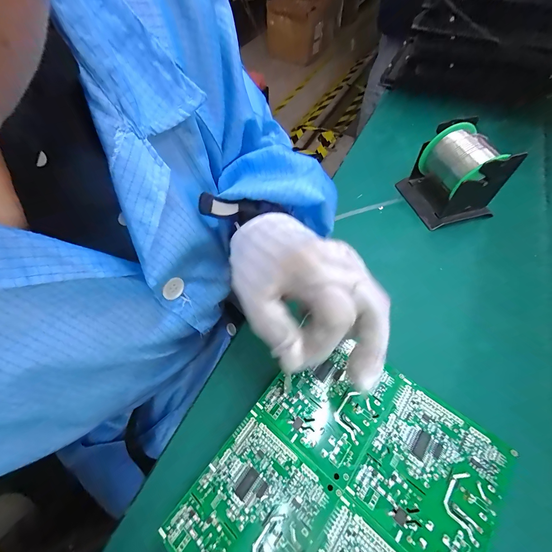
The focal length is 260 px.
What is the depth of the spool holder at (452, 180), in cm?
31.4
